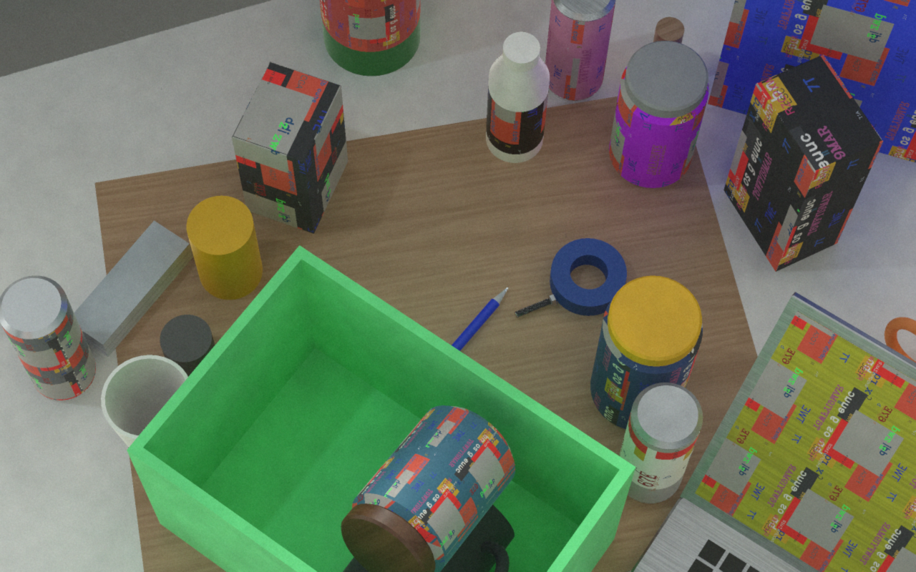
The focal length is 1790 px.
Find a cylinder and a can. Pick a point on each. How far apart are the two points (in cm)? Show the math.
Cylinder: at (186, 341), depth ≈ 144.1 cm
Can: at (578, 46), depth ≈ 150.9 cm
Difference in the image plane ≈ 40.4 cm
Depth difference = 150.9 - 144.1 = 6.8 cm
Total distance = √(difference in the image plane² + depth difference²) = √(40.4² + 6.8²) = 41.0 cm
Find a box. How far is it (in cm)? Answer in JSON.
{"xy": [801, 161], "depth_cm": 137.9}
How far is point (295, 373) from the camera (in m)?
1.474
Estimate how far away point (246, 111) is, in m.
1.437
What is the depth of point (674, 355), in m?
1.329
